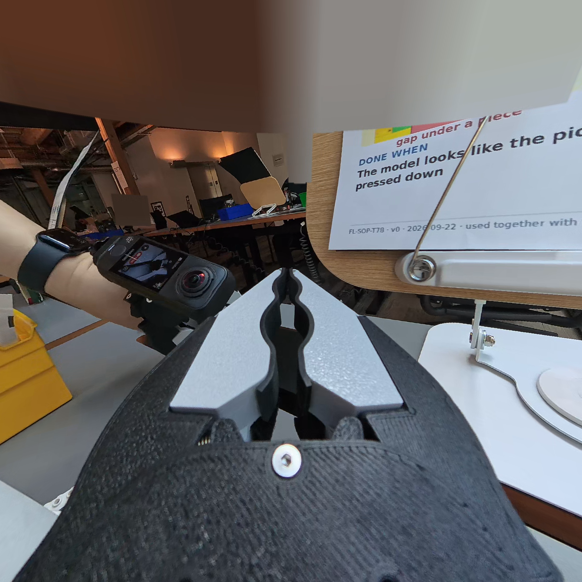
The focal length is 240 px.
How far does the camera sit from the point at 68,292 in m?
0.239

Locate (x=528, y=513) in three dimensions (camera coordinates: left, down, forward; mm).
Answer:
(-128, 120, 132)

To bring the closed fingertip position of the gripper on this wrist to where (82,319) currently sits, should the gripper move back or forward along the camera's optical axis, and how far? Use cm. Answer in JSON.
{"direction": "forward", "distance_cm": 39.8}

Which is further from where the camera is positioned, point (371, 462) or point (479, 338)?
point (479, 338)

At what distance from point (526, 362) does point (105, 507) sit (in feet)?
0.952

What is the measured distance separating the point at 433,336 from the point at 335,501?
270 millimetres

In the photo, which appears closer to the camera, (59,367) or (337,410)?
(337,410)

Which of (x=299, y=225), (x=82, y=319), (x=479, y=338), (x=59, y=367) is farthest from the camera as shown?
(x=299, y=225)

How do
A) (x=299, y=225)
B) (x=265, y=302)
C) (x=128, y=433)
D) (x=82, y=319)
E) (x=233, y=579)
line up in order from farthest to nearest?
(x=299, y=225), (x=82, y=319), (x=265, y=302), (x=128, y=433), (x=233, y=579)

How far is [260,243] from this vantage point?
4675 mm

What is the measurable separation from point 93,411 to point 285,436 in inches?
8.86

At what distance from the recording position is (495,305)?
86.4 centimetres

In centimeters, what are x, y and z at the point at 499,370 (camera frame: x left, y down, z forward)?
(-17.8, 6.8, 20.8)

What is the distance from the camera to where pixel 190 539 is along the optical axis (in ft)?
0.133

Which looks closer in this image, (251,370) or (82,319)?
(251,370)

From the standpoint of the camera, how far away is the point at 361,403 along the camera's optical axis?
65 millimetres

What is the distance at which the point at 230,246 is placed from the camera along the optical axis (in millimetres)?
2364

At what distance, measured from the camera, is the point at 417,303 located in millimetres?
1732

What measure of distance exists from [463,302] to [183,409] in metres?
1.082

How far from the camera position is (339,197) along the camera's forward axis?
0.140 m

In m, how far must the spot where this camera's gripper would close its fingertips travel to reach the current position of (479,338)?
0.190

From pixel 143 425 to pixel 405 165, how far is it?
5.71 inches

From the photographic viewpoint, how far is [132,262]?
0.631 ft

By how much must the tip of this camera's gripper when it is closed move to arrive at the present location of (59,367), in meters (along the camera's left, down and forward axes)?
(0.353, 0.130, 0.221)

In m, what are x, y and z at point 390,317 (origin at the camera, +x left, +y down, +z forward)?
(-0.670, 0.178, 1.643)

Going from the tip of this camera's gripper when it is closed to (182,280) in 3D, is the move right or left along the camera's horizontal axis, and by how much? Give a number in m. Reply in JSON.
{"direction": "left", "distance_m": 0.077}

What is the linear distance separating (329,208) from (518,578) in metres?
0.151
